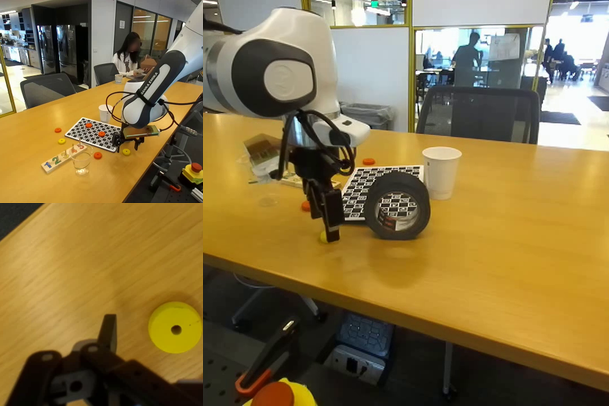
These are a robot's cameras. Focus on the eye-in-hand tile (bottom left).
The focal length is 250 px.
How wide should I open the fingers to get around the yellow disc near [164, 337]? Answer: 3.7 cm
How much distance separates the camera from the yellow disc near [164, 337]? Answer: 17.4 cm
